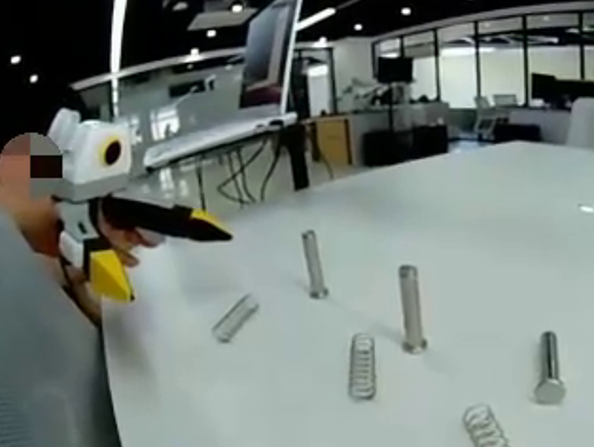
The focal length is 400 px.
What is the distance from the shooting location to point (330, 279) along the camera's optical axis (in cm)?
39.0

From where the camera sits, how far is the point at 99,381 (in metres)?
0.316

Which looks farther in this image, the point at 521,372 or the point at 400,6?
the point at 400,6

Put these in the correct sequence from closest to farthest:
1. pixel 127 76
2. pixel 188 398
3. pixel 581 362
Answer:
1. pixel 581 362
2. pixel 188 398
3. pixel 127 76

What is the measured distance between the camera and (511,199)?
548 mm

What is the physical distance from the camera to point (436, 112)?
17.597 ft

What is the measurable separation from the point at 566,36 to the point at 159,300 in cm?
577.0

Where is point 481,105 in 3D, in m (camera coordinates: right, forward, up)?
(2.461, 5.095, 1.761)

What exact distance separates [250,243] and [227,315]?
0.694 feet

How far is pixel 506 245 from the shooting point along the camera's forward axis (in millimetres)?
386

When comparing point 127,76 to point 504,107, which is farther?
point 127,76

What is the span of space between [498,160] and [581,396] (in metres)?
0.825

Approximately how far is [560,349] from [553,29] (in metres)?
5.846

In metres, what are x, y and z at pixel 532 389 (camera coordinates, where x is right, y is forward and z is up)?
(0.130, 0.184, -0.093)

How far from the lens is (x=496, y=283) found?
313mm

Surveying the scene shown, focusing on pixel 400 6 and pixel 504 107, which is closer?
pixel 504 107

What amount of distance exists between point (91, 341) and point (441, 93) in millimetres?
6075

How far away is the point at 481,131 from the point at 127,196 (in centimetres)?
553.7

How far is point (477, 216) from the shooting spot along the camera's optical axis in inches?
19.40

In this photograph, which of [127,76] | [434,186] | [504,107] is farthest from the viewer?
[127,76]

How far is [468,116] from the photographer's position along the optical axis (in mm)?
5312

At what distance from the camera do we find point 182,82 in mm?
5607

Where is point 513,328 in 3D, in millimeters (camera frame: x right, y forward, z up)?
(150, 245, -72)
